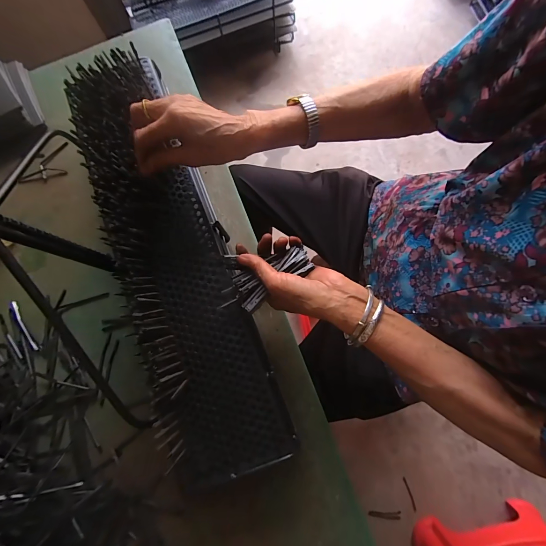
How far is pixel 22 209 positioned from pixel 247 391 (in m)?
0.52

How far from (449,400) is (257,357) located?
8.01 inches

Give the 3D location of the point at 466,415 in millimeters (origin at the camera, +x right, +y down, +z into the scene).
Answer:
(188, 138, 267)

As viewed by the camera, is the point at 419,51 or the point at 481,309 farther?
the point at 419,51

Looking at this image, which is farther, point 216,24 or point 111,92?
point 216,24

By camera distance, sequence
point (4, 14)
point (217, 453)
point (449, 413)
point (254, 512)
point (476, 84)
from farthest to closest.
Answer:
1. point (4, 14)
2. point (254, 512)
3. point (217, 453)
4. point (449, 413)
5. point (476, 84)

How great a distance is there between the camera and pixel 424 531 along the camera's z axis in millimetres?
799

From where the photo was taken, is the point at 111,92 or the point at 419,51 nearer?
the point at 111,92

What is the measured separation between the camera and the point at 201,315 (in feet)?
1.15

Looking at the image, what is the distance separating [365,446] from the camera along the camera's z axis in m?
0.90

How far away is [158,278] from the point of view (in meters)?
0.37

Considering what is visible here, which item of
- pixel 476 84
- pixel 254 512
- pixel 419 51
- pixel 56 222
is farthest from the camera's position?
pixel 419 51

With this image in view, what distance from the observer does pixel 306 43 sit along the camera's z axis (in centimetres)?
128.0

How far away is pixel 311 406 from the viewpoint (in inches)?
15.68

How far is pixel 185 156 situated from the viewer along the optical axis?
0.31 m

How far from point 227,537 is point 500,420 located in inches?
14.19

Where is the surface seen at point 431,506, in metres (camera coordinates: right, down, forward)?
(0.510, 0.755, 0.885)

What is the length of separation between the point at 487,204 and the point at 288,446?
0.32 metres

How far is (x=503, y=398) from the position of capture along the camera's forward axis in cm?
26.3

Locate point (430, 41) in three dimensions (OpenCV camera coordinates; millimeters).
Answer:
(704, -1035, 1228)

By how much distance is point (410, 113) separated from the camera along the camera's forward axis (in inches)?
13.64

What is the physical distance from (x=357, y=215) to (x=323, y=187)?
8.6 cm

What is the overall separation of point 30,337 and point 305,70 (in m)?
1.42
